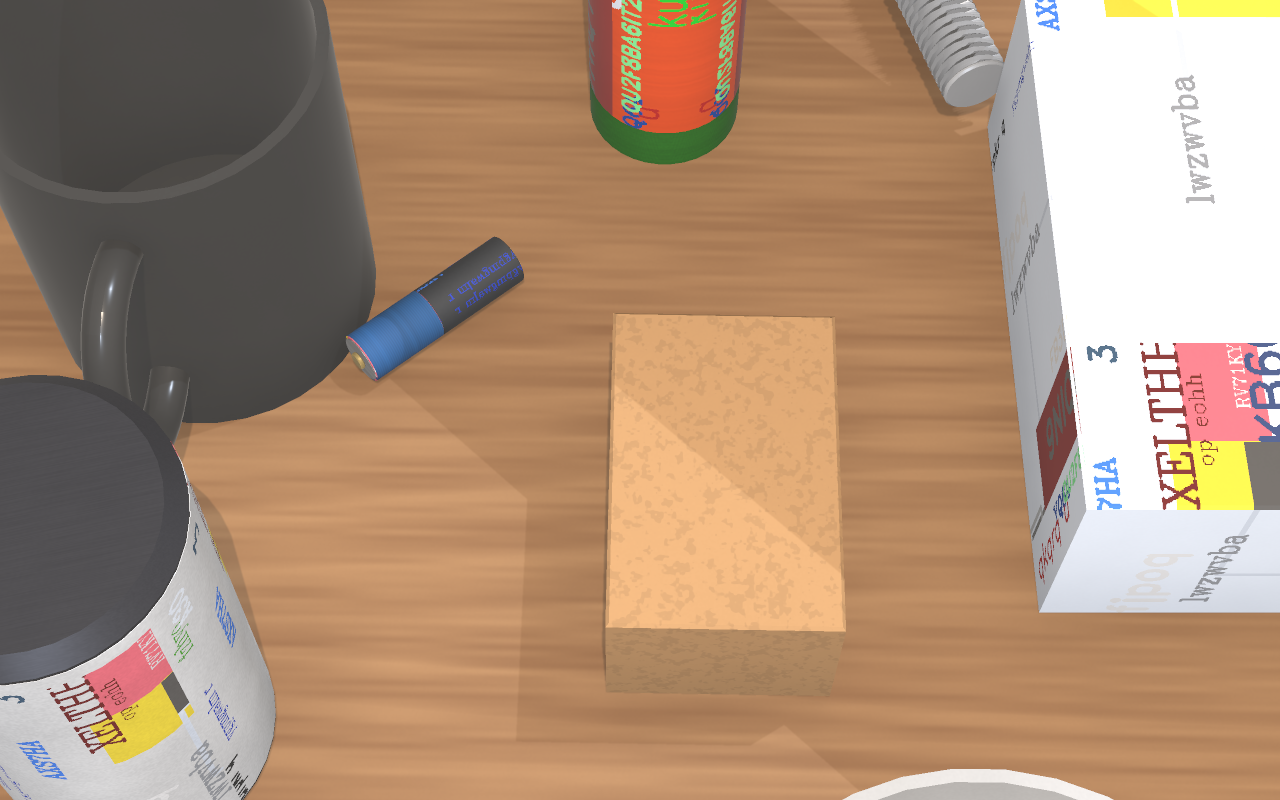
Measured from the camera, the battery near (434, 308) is 54.1 cm away.
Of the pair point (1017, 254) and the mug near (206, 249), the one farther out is point (1017, 254).
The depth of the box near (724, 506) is 48.0 cm.
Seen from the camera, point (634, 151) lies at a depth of 57.8 cm.
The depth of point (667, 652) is 47.9 cm.
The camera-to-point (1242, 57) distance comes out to 52.3 cm.
